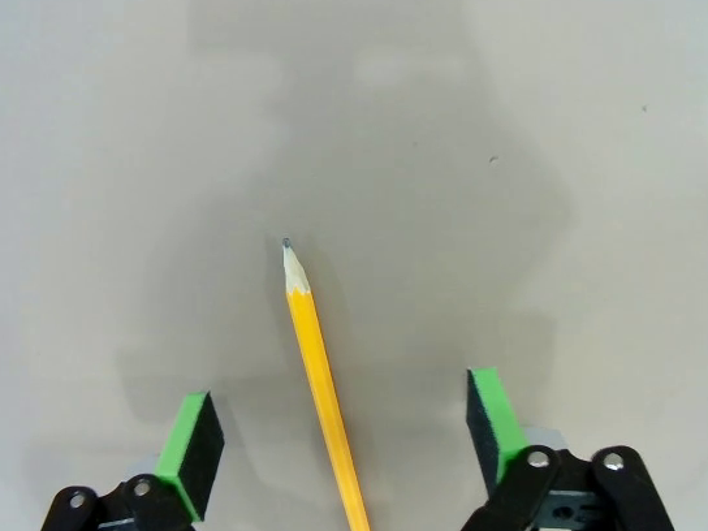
Find the distance between the surface at (445,14) and the camera. Measure in centimetres.
=> 11.8 centimeters.
What's the z-distance of the pencil located at (323,380) from the camera, in centimetres?
=> 14.9 centimeters.
What's the camera depth reading for the surface at (418,267), in centimetres?
=> 14.4 centimeters.
Which of the surface at (313,20) and the surface at (475,484) is at the front, depth-wise?
=> The surface at (313,20).
Not the pixel distance, the real one: how far is the pencil located at (323,380) from the surface at (216,418), in centimetres?
=> 3.9 centimeters.
How far is the surface at (313,20) from the surface at (418,267), in centimetres?
=> 7.9 centimeters.
Depth of the surface at (124,173) from the viewer, in centimetres?
=> 13.2 centimeters.
